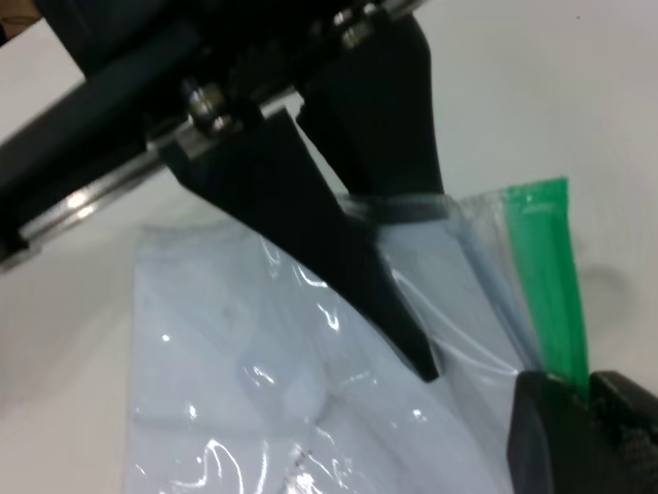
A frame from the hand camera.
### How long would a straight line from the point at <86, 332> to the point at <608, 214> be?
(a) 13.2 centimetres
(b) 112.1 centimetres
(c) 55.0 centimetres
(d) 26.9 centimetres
(d)

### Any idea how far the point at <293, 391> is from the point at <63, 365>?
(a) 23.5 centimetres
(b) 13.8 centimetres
(b)

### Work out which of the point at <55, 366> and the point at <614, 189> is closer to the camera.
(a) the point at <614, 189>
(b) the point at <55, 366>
(a)

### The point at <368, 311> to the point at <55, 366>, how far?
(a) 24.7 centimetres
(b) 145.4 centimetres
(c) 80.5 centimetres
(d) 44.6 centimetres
(a)

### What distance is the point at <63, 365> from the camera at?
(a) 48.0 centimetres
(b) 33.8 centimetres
(b)

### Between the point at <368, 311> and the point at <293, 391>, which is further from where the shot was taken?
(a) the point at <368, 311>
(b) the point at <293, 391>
(b)

